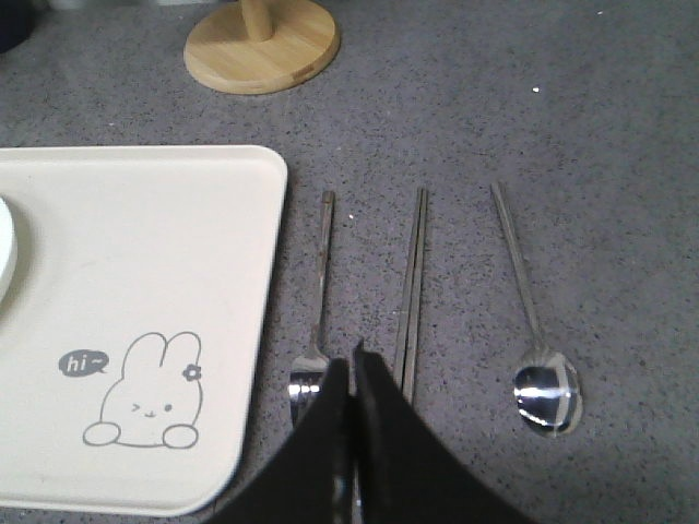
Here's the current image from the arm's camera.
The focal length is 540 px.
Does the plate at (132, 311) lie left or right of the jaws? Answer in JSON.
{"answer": "left"}
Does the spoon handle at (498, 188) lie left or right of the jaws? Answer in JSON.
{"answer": "right"}
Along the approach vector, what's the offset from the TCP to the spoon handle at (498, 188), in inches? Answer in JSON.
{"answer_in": 11.2}
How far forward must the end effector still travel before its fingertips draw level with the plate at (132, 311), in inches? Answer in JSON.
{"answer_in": 8.6}
